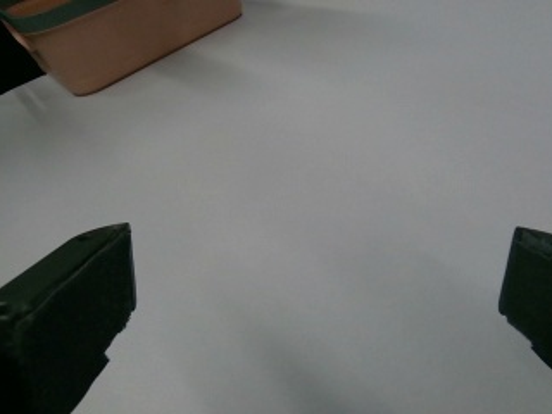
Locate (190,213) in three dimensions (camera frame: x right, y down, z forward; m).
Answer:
(-0.056, 0.004, 0.246)

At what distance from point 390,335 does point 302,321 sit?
0.039 metres

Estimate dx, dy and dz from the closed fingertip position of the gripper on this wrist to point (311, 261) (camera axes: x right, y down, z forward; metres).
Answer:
(0.009, 0.022, 0.084)

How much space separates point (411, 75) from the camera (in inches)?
11.79

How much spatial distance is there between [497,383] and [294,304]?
0.087 meters

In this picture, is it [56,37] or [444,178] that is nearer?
[444,178]

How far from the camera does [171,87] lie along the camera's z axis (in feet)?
1.285

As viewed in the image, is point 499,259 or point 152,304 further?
point 152,304

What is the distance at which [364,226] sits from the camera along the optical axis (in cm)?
20.3

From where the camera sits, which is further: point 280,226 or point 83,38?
point 83,38

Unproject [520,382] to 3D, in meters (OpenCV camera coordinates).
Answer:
(0.089, 0.064, 0.135)

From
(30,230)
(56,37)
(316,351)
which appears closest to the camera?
(316,351)

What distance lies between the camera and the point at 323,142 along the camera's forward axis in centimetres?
26.5

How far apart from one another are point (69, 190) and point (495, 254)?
297mm

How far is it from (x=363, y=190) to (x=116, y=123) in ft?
0.846

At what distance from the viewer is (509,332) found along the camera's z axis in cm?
14.8

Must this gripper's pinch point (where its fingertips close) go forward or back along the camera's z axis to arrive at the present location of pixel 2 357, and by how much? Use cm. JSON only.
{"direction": "back", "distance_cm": 5.6}

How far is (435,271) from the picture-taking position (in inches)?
6.88

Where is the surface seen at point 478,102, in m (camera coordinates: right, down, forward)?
(0.139, -0.072, 0.255)

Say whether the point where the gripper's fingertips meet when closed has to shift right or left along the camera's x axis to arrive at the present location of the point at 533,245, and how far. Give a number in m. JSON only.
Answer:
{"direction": "right", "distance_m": 0.039}

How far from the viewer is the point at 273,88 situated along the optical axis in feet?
1.106

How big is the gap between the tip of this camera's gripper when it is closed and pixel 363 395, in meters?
0.079

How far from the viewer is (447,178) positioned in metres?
0.213

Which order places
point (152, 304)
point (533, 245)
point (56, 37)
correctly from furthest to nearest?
point (56, 37)
point (152, 304)
point (533, 245)

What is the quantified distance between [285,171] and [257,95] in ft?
0.377

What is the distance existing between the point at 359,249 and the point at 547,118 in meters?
0.151

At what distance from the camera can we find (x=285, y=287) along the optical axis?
189 mm
